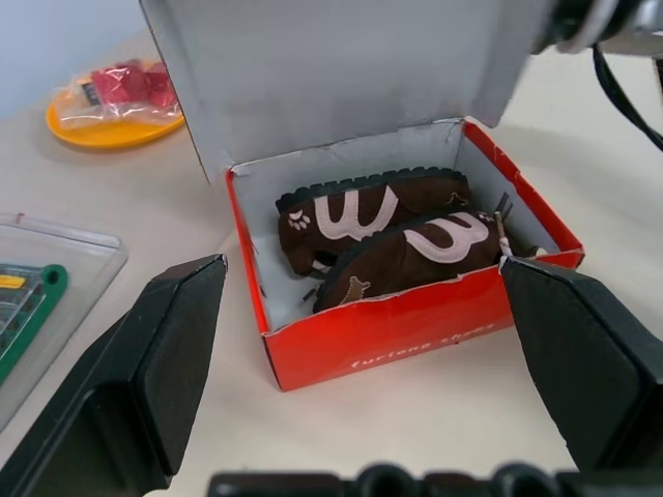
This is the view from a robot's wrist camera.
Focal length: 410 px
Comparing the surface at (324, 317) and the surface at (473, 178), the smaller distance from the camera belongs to the surface at (324, 317).
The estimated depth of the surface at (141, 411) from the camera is 6.1 centimeters.
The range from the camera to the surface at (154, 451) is 6.5 centimeters.
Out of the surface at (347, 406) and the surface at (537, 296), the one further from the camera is the surface at (347, 406).
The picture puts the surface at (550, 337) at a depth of 8.1 centimeters.
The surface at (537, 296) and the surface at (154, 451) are 7.9 centimeters apart.
